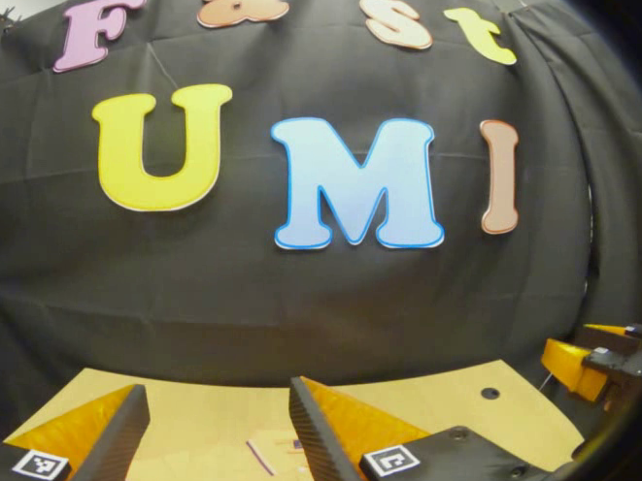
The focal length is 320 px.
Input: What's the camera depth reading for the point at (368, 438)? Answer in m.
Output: approximately 0.093 meters
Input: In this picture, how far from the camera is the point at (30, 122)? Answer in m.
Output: approximately 0.612 meters
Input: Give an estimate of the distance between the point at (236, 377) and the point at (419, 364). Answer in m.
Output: approximately 0.495 meters
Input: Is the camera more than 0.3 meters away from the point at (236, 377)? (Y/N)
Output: Y
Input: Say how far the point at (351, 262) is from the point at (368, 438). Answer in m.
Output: approximately 0.647 meters
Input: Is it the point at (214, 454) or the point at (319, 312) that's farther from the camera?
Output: the point at (319, 312)
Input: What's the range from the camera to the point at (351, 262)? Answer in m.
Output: approximately 0.738 meters
